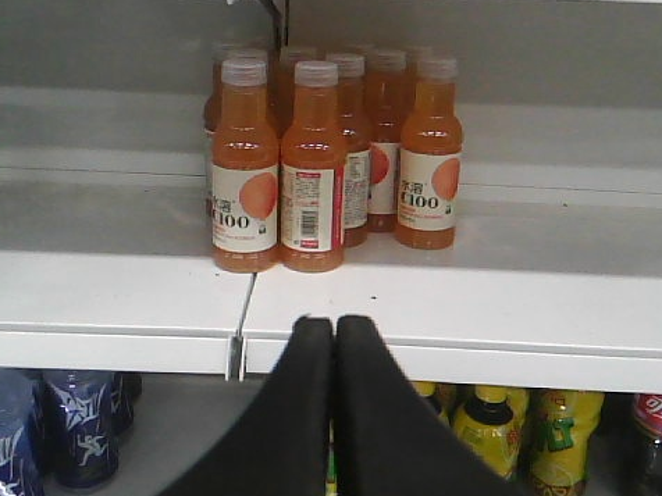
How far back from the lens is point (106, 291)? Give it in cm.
Somewhere near 62.2 cm.
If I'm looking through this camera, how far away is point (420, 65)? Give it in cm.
The camera is 67.7 cm from point (420, 65).
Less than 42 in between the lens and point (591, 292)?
Yes
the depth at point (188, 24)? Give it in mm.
Around 803 mm.
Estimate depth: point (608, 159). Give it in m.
Close to 0.852 m.
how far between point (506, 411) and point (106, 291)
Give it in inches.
Roughly 15.6 in.
